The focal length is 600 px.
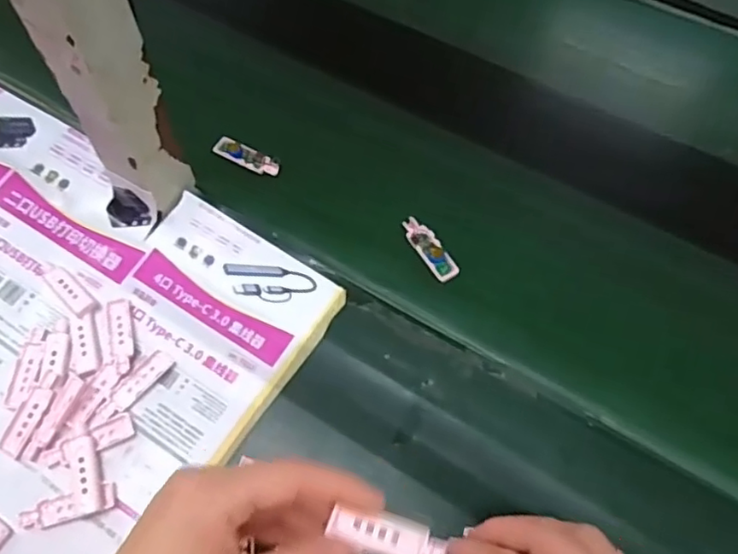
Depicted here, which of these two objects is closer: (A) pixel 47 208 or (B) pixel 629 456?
(B) pixel 629 456

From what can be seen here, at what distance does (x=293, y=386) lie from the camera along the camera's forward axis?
384 millimetres

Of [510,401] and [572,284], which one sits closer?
[510,401]

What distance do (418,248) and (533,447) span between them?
0.507 feet

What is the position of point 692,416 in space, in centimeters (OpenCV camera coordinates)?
(21.5, 9.3, 41.0)

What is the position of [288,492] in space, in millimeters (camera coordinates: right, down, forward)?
(-34, 90, 248)

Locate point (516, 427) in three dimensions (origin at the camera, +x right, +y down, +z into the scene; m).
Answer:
(0.090, 0.093, 0.374)

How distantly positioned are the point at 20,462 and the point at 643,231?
1.462 feet

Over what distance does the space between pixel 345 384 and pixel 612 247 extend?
0.721 ft

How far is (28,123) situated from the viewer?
47.0cm

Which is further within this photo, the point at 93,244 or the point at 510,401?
the point at 93,244

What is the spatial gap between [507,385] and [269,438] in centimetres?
15.3

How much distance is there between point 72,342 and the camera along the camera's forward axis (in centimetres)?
38.4

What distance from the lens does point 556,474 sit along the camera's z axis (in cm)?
36.6

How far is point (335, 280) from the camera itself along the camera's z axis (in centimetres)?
41.5

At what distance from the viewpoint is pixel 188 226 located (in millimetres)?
422

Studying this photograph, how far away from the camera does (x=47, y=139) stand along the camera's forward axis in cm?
45.9

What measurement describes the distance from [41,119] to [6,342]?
0.19 m

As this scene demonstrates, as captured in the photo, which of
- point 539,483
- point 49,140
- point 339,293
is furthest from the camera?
point 49,140

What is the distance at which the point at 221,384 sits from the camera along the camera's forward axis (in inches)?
15.05

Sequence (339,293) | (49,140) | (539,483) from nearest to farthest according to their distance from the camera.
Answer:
(539,483) → (339,293) → (49,140)

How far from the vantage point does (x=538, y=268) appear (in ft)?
1.46

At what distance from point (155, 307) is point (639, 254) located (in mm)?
344
